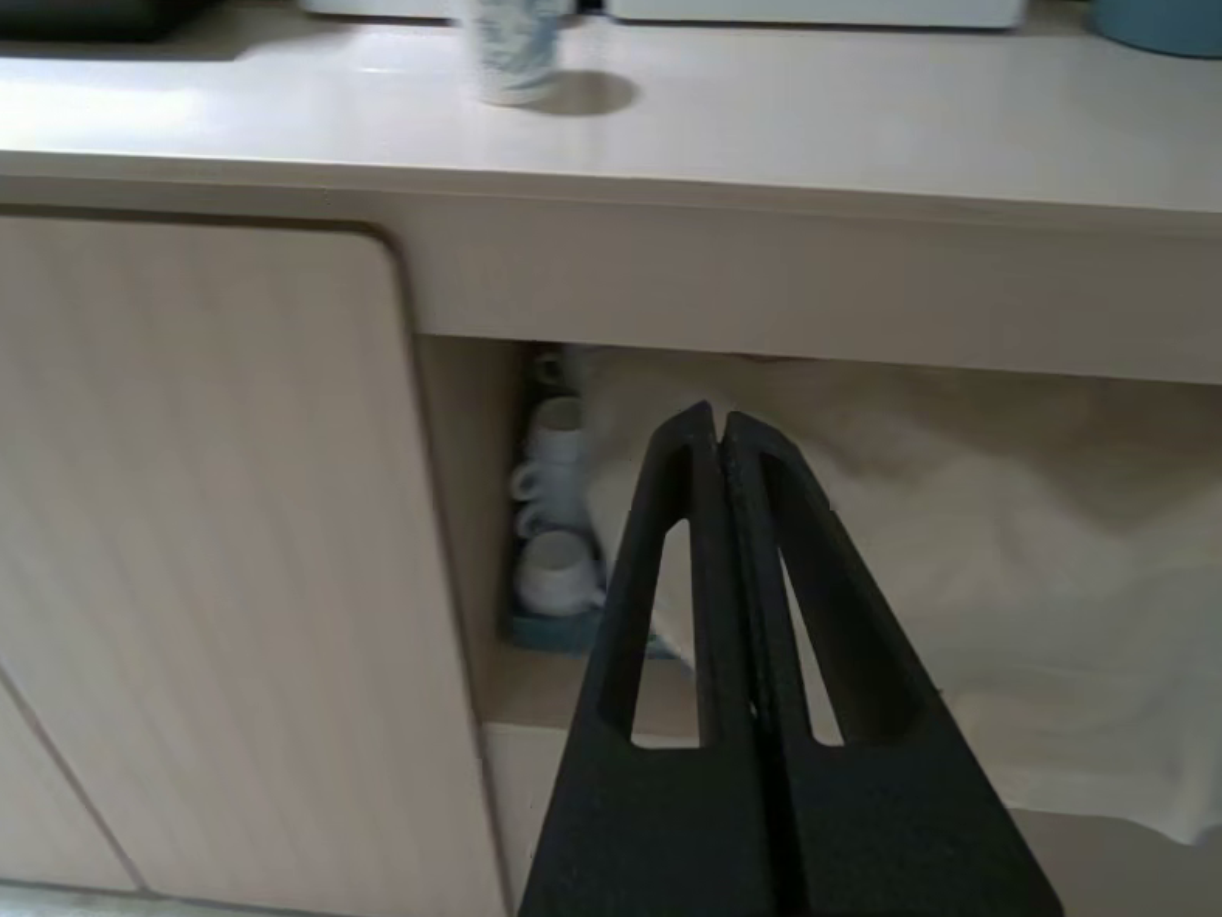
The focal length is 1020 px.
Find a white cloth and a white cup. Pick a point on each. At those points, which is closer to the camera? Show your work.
White cloth: pixel (1165, 553), depth ≈ 75.7 cm
White cup: pixel (559, 579), depth ≈ 86.4 cm
Depths: 75.7 < 86.4
Closer: white cloth
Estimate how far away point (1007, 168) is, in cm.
51.5
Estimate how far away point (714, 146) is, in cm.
53.1
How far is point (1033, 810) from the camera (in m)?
0.828
